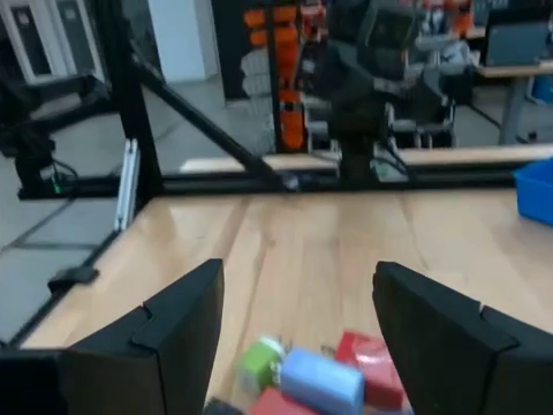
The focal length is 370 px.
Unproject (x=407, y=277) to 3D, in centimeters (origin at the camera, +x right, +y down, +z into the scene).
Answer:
(3.1, 1.7, 9.0)

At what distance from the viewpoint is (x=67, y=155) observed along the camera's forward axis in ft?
2.70

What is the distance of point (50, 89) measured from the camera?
0.70 meters

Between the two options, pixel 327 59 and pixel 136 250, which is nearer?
pixel 327 59

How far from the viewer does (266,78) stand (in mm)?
2590

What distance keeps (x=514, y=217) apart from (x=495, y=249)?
0.303ft

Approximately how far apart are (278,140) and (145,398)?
8.864 ft

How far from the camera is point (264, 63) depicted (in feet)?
8.35

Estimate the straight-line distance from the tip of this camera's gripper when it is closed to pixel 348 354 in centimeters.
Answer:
21.9

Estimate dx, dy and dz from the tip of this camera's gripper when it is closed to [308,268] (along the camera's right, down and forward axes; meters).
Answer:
(0.031, 0.053, 0.339)

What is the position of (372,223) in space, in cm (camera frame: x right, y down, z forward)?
(13.4, 2.2, 52.8)

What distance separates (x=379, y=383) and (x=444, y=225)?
294 mm

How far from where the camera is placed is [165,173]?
0.70 meters

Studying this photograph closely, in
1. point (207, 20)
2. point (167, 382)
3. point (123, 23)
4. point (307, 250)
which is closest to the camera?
point (167, 382)

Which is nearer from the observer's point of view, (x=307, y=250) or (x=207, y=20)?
(x=307, y=250)

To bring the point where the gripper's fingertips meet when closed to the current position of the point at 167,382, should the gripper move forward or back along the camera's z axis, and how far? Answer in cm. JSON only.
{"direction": "back", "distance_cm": 4.8}

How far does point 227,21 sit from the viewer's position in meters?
3.65

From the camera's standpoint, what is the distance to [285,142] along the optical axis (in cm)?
269.4

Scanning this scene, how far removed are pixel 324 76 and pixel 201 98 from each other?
447.0 centimetres

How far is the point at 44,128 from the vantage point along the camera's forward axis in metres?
0.68

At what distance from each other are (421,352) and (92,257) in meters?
0.51

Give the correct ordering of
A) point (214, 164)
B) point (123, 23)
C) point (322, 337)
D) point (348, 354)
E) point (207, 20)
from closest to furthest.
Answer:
point (348, 354) → point (322, 337) → point (123, 23) → point (214, 164) → point (207, 20)

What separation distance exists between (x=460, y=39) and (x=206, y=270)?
2.21m

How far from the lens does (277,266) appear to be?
0.46 meters

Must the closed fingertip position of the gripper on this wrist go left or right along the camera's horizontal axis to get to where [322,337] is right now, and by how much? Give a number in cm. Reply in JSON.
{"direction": "right", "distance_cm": 3.7}

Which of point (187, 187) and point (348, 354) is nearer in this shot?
point (348, 354)

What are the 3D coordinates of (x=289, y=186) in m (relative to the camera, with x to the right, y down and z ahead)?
(0.021, -0.035, 0.612)
